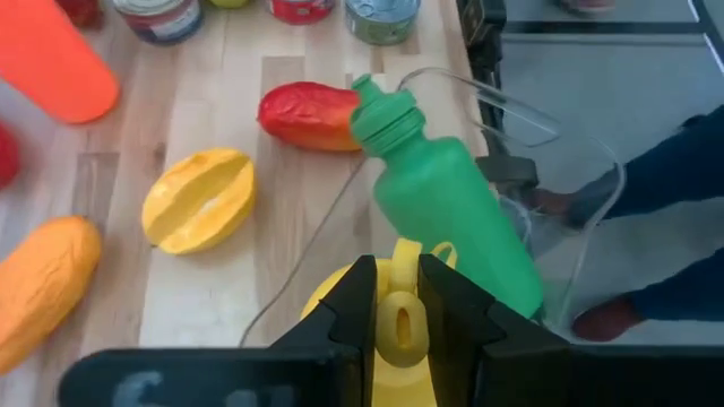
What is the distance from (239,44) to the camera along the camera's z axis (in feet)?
1.345

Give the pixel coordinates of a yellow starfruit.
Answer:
(199,198)

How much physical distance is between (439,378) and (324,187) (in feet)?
0.932

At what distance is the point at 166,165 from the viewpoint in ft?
1.152

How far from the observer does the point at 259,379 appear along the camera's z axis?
0.116 feet

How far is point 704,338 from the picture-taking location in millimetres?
1119

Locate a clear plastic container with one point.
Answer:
(566, 153)

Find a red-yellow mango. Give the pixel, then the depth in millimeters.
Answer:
(301, 113), 322 millimeters

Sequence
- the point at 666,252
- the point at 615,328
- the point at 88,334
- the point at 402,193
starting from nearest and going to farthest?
the point at 402,193 → the point at 88,334 → the point at 615,328 → the point at 666,252

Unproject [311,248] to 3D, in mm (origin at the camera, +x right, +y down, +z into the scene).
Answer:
(-48, 37, 332)

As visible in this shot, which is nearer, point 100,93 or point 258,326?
point 258,326

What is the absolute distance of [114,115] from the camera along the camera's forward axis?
367 millimetres

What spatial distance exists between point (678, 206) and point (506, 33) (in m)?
0.963

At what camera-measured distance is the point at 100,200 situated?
335 mm

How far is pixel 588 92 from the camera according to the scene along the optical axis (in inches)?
59.60

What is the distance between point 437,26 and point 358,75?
12.4 cm

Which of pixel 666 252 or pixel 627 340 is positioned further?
pixel 666 252

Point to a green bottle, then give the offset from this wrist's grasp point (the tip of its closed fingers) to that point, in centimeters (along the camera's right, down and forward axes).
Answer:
(454, 215), offset (4.8, -1.4, 12.7)

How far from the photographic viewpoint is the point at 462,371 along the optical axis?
0.068m

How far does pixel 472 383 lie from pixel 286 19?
0.448 m

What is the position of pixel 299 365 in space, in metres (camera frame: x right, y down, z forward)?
(-0.006, 0.015, 0.035)
